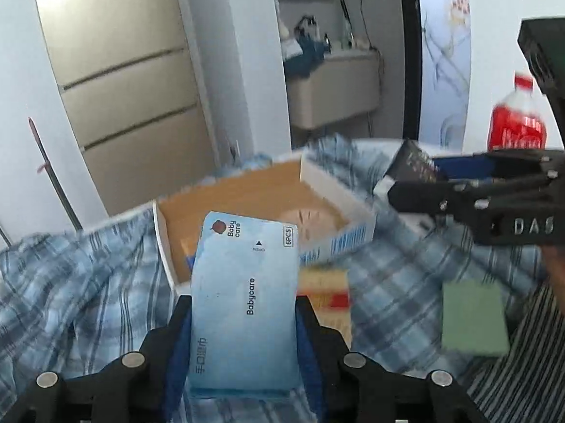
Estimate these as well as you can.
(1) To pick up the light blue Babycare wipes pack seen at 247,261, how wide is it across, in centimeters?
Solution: The light blue Babycare wipes pack seen at 247,261: about 4.1 centimeters.
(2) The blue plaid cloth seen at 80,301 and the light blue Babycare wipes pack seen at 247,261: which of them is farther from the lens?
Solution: The blue plaid cloth is deeper.
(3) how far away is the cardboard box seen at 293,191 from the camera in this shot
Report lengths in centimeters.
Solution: Its depth is about 45.8 centimeters.
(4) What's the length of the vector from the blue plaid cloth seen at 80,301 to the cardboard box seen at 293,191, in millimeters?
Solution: I get 341 millimeters.
